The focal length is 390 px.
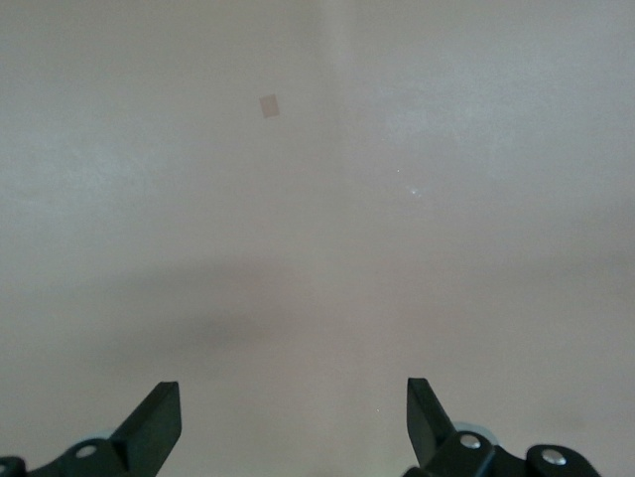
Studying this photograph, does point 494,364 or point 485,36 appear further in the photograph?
point 494,364

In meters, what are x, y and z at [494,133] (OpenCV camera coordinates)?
(0.256, -0.161, 0.563)

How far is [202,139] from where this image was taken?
56.7cm

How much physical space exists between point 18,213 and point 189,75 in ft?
1.118

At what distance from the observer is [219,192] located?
1.902ft

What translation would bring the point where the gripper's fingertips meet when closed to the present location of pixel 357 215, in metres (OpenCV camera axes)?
(0.067, -0.104, 0.420)

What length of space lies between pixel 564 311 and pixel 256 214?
1.670ft

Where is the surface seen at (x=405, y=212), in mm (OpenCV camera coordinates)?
(128, -46, 583)

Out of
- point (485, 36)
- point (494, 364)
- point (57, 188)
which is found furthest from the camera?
point (494, 364)

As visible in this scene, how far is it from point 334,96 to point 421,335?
0.390 meters

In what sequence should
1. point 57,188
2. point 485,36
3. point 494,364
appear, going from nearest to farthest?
point 485,36
point 57,188
point 494,364

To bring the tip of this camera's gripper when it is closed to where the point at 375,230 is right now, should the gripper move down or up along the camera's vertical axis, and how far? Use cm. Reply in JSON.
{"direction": "up", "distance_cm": 8.2}

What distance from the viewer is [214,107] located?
0.559 m

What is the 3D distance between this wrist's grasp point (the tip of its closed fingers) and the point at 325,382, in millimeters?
495

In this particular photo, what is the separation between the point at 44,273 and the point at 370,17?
2.066ft

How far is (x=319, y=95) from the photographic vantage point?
55.6cm

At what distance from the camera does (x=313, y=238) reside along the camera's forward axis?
1.936 feet

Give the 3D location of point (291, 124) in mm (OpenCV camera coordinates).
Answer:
(-43, -173, 563)

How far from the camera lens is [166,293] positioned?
60.7 cm

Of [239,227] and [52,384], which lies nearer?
[239,227]

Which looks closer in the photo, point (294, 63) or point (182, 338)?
point (294, 63)

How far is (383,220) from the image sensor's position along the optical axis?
58.5 centimetres

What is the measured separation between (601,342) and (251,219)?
59.3 centimetres

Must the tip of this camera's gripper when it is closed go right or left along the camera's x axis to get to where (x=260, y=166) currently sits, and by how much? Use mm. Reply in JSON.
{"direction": "left", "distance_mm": 79}

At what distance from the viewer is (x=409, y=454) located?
0.652 m

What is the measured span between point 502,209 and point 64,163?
665mm

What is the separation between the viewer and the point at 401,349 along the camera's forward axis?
2.034ft
